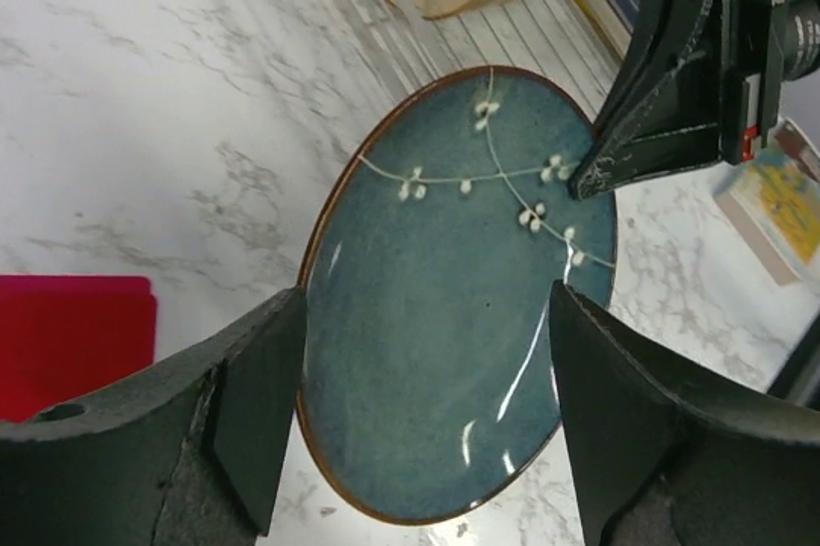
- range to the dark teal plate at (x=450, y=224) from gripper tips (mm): 123
